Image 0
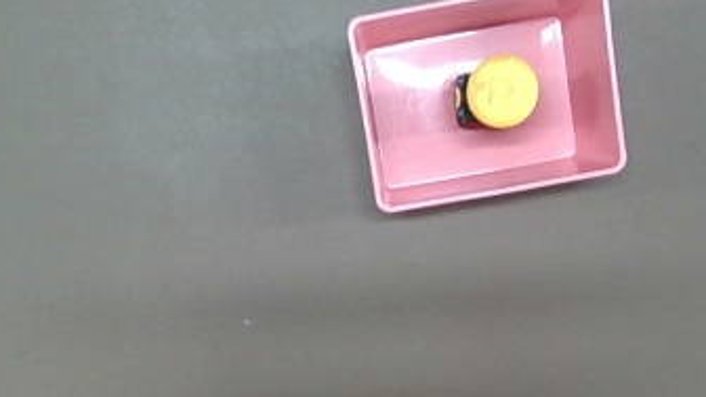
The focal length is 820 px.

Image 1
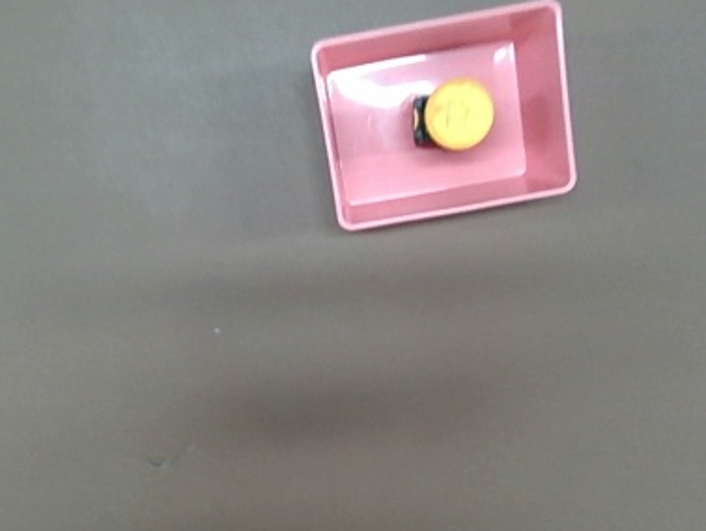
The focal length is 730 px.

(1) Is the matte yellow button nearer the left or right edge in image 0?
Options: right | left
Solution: right
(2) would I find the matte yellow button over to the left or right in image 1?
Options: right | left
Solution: right
